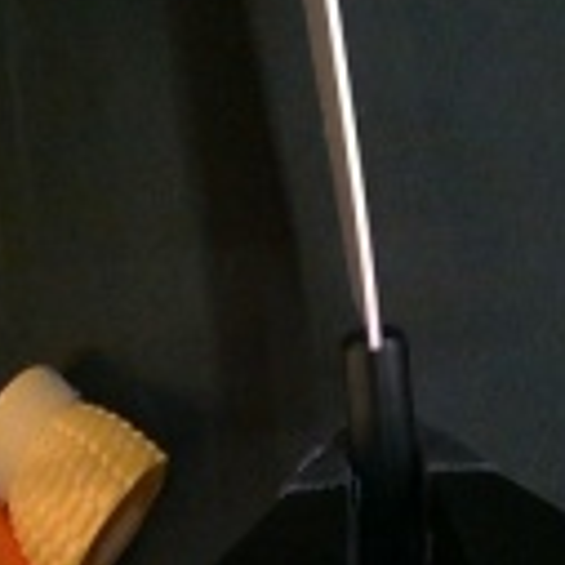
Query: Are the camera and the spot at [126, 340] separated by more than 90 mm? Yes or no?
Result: Yes.
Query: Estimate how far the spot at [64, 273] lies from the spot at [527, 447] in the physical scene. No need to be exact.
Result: 138 mm.
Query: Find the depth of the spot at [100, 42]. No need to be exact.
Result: 202 mm.
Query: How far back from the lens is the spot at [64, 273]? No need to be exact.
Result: 202 mm.
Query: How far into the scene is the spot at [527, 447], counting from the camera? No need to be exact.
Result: 199 mm.
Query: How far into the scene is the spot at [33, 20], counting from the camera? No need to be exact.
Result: 203 mm.
